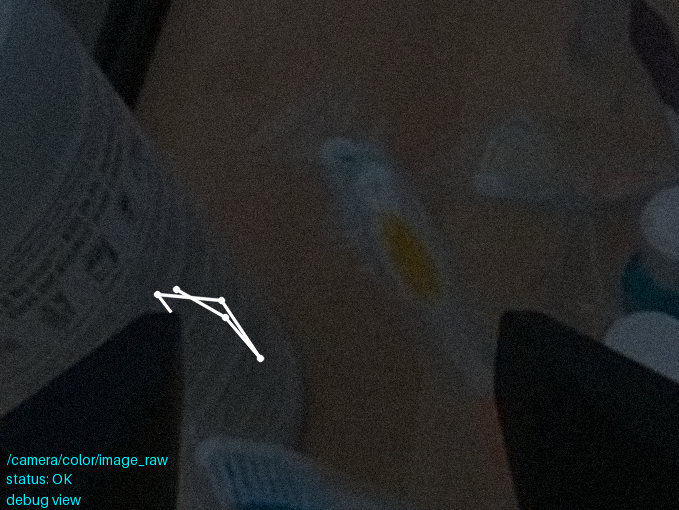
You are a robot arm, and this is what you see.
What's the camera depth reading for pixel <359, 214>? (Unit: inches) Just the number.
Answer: 8.0
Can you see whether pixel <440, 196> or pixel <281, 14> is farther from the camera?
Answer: pixel <281, 14>
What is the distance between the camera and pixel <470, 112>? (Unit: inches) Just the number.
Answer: 16.6
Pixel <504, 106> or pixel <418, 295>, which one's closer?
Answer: pixel <418, 295>
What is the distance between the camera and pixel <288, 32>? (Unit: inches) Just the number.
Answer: 18.6
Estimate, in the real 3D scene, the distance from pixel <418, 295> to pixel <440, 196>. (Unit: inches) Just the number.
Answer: 7.8
